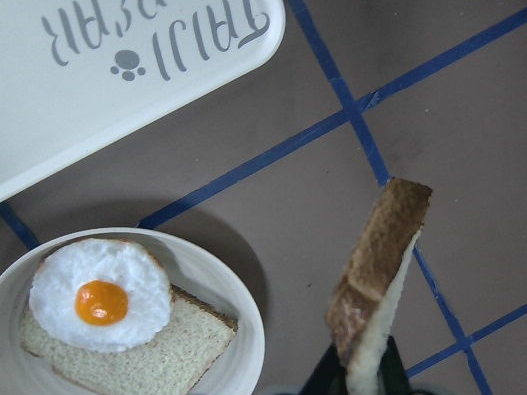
Quick check: width of the egg? Answer: approximately 92mm
How far is the bread at 363,304 from where the picture was taken? Answer: approximately 144mm
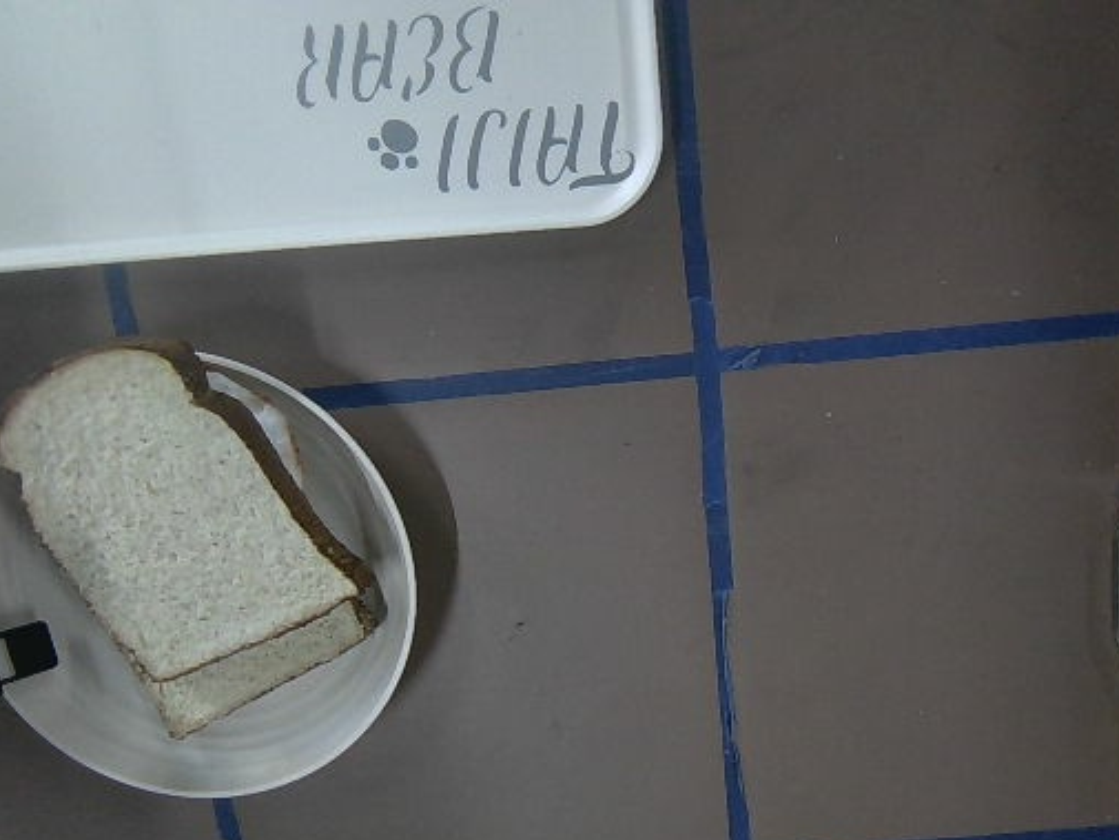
How far is the plate at 89,708 from where the picture was taken? Answer: approximately 465mm
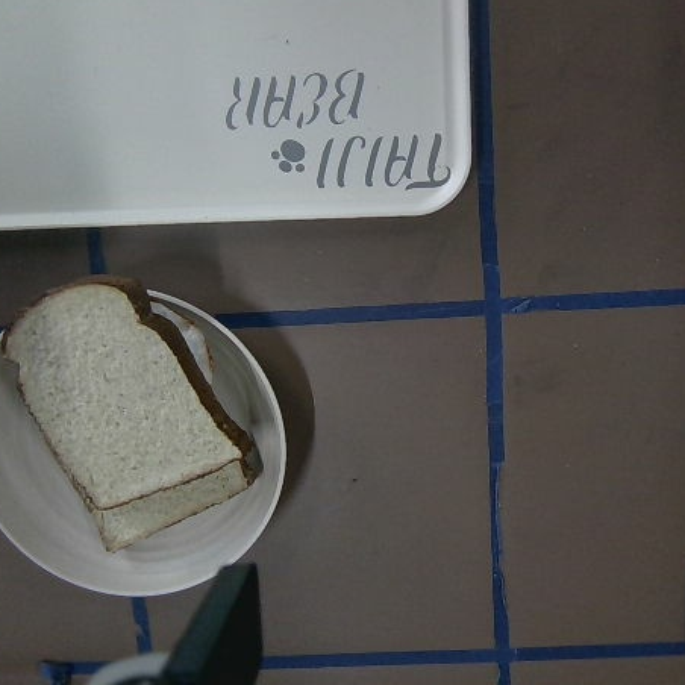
How far is the bread at 115,390 from where the picture was taken? Answer: approximately 417mm
